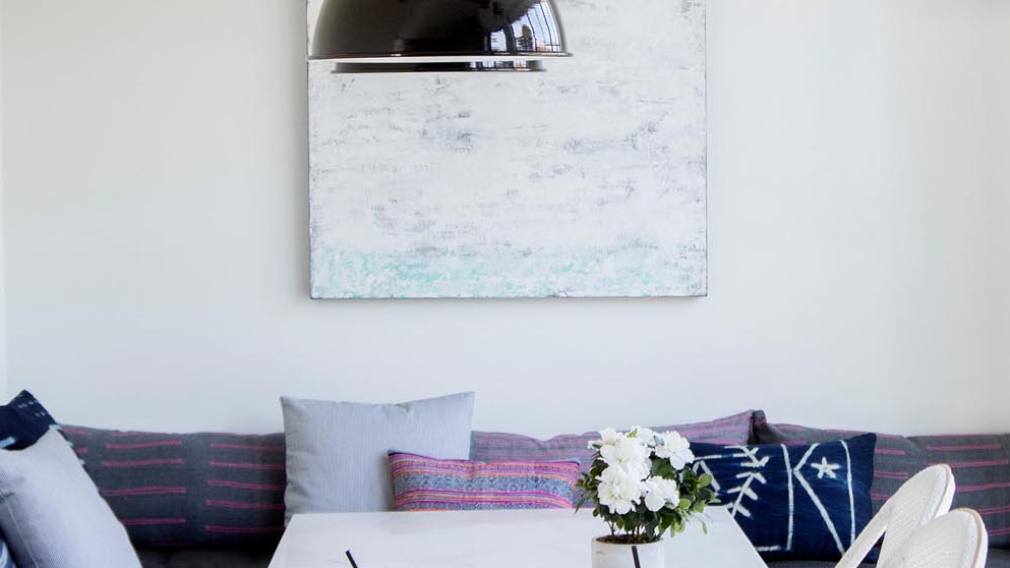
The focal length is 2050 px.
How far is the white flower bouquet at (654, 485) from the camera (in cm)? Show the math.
Edge pixels: (574, 486), (718, 486)
Actual span ~ 23.6 cm
Span in the image = 718 - 574 = 144 px
Distance from the camera = focal length * actual span / span in the image = 2050 * 23.6 / 144 = 336.0 cm
